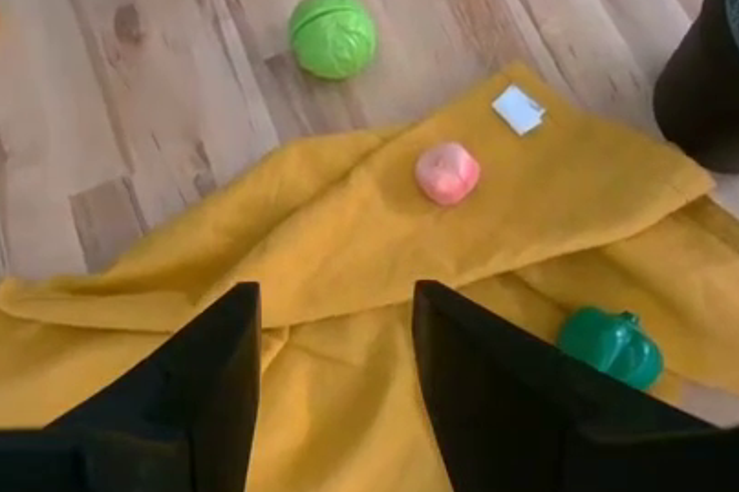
Question: Forward gap along the gripper's pointing direction between gripper tips and the yellow cloth at pixel (x=295, y=277), in cm?
Answer: ~18.5 cm.

Question: How far must the arm move sideways so the gripper is aligned with the yellow cloth at pixel (x=295, y=277), in cm?
Answer: Left by 0.7 cm.

